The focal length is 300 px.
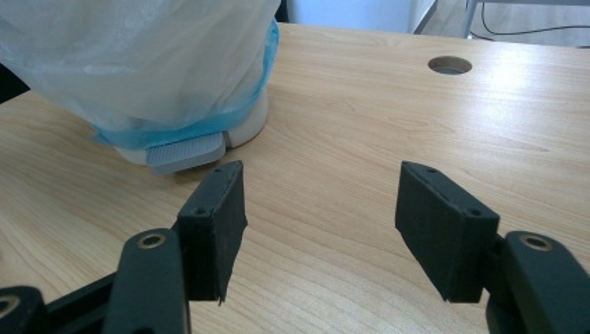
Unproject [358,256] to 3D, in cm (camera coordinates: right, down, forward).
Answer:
(4.3, 6.0, 20.3)

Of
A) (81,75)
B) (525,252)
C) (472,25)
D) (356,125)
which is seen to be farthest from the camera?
(472,25)

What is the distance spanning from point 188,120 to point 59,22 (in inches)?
4.14

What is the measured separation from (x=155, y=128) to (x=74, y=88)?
6.3 cm

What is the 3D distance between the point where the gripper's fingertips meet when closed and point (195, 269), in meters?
0.054

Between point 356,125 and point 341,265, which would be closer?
point 341,265

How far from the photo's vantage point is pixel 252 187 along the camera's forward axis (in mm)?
260

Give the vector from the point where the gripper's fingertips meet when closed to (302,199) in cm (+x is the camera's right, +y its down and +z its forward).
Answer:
(-0.2, 2.0, 13.1)

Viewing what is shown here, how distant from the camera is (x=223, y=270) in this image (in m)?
0.077

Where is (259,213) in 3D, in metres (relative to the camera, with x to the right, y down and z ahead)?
(-0.027, 0.037, 0.238)

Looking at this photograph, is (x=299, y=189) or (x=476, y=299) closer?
(x=476, y=299)

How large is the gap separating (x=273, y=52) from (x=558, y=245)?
0.887 feet

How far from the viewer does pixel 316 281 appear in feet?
0.637

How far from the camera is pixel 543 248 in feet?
0.211

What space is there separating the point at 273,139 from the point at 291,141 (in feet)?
0.063

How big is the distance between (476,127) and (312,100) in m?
0.169

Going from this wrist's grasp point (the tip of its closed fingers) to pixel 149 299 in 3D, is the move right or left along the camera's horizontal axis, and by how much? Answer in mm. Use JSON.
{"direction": "left", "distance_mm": 34}

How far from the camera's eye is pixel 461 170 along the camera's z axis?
0.811 ft

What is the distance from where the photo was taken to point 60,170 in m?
0.307

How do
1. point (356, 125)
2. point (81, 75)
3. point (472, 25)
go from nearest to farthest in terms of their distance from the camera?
point (81, 75) → point (356, 125) → point (472, 25)

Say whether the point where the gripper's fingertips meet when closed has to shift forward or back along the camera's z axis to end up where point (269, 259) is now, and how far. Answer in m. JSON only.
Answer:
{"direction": "forward", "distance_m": 0.096}

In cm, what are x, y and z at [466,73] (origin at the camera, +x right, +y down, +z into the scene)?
(21.3, -11.6, 37.2)

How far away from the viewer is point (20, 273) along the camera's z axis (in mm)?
222

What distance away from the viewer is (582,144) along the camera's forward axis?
0.253 metres

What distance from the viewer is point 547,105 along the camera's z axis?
0.965 feet

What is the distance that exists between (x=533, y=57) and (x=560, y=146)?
0.169m

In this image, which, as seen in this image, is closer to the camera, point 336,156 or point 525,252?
point 525,252
